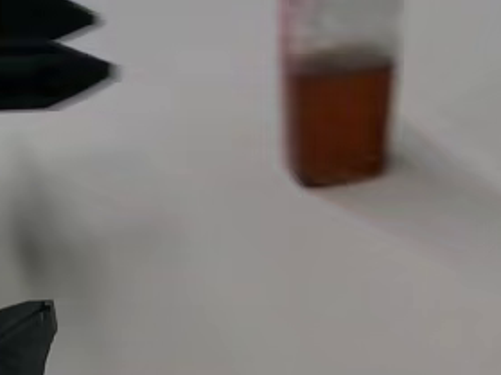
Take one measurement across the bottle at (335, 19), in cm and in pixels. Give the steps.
True span ≈ 5.6 cm
Endpoints: (279, 19), (399, 19)
Apparent span = 399 - 279 = 120 px
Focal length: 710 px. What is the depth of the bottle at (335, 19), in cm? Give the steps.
Depth = focal length · true span / apparent span = 710 · 5.6 / 120 = 33.1 cm
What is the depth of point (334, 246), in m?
0.343
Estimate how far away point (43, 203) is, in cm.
38.9
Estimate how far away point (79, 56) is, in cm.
28.0
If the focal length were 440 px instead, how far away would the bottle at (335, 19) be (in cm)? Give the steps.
Depth = focal length · true span / apparent span = 440 · 5.6 / 120 = 20.5 cm
